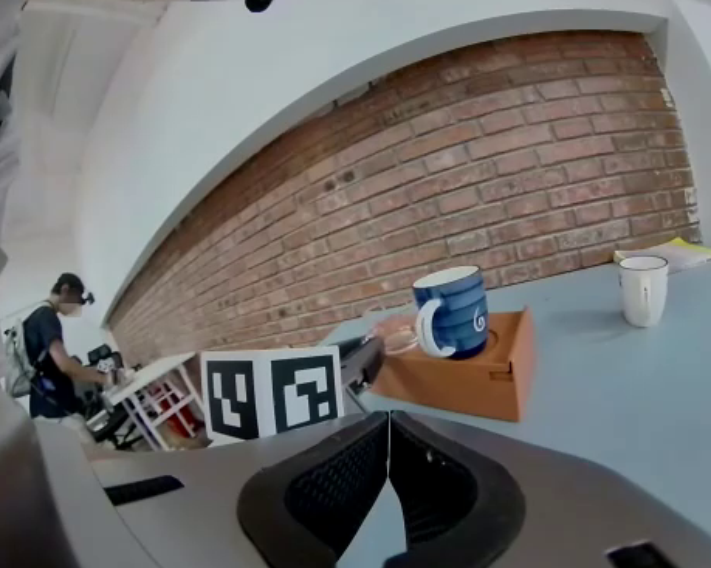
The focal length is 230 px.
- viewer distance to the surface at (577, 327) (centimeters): 28
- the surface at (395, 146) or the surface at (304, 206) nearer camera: surface at (395, 146)
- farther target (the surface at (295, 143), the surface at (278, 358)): surface at (295, 143)
